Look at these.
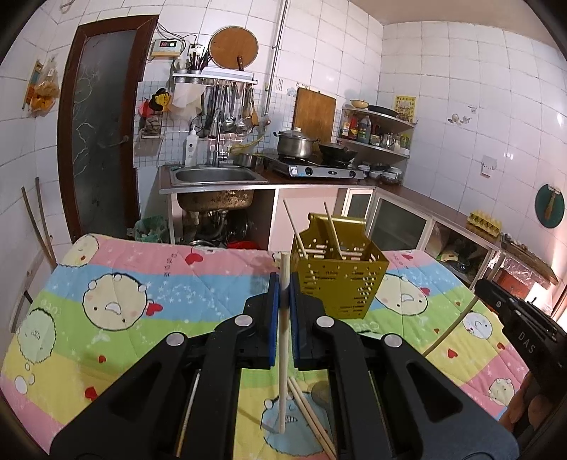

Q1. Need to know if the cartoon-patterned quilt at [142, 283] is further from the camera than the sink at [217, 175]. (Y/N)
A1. N.

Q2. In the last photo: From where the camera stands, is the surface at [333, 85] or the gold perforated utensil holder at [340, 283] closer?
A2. gold perforated utensil holder at [340, 283]

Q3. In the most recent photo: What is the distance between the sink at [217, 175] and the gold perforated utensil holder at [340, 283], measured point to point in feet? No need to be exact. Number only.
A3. 4

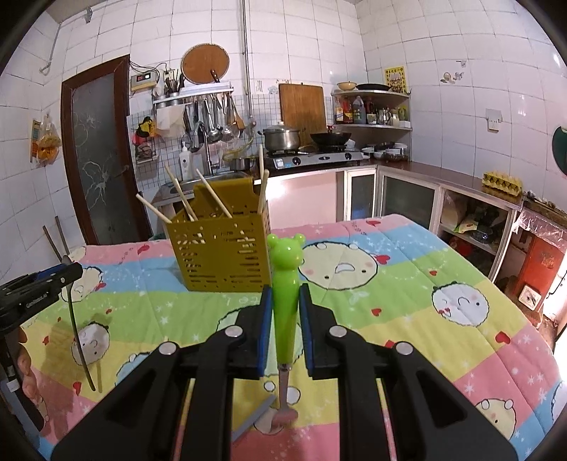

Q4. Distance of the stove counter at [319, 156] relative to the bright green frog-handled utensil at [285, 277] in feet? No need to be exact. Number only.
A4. 5

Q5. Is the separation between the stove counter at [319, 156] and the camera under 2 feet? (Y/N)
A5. N.

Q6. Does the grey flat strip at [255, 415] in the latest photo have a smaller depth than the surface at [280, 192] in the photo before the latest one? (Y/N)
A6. Y.

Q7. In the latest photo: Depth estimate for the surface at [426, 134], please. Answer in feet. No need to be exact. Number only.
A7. 5

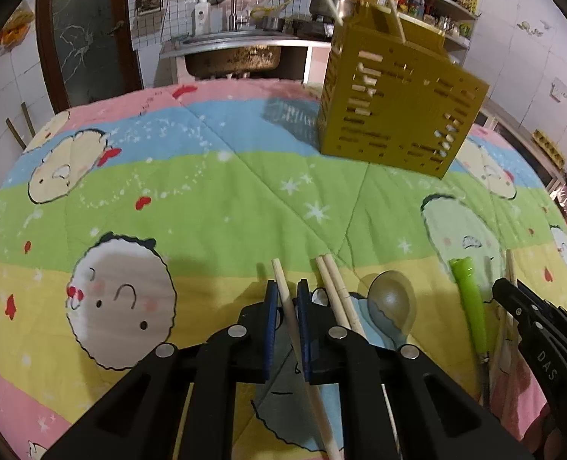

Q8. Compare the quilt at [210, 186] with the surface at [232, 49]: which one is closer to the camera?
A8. quilt at [210, 186]

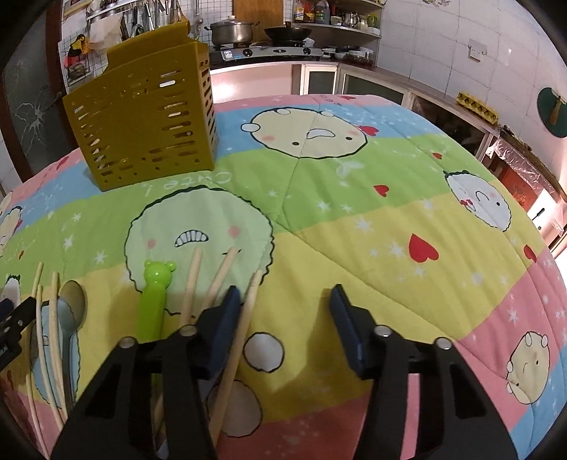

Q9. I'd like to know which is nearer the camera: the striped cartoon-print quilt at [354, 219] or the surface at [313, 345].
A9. surface at [313, 345]

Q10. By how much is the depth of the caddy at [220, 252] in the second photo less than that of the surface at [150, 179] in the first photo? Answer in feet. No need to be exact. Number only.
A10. 3

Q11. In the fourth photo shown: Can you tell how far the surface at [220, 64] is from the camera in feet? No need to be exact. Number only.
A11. 3

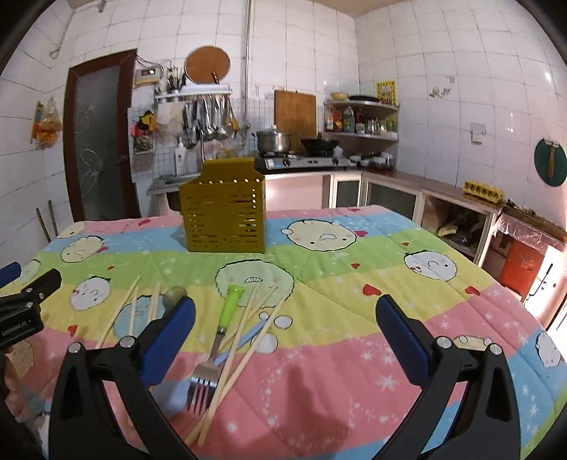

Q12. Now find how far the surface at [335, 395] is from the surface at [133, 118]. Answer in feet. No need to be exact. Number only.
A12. 6

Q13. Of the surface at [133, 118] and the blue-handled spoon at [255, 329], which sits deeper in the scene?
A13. surface at [133, 118]

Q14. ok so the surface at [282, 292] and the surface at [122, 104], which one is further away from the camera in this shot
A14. surface at [122, 104]

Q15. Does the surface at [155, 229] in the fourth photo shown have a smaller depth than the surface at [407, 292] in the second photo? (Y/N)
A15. Y.

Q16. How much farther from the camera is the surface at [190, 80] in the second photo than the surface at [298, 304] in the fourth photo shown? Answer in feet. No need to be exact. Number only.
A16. 4

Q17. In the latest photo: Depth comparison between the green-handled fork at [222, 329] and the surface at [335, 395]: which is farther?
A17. green-handled fork at [222, 329]

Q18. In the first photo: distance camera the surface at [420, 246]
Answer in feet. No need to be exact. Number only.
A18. 4

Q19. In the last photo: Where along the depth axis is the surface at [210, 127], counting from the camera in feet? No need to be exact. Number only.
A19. 5

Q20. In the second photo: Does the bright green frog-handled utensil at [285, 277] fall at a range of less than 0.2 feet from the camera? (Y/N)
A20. N.

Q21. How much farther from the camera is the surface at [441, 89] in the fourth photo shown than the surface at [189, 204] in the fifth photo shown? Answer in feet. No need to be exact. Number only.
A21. 2

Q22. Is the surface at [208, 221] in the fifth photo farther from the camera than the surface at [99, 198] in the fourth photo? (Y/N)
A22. Y.

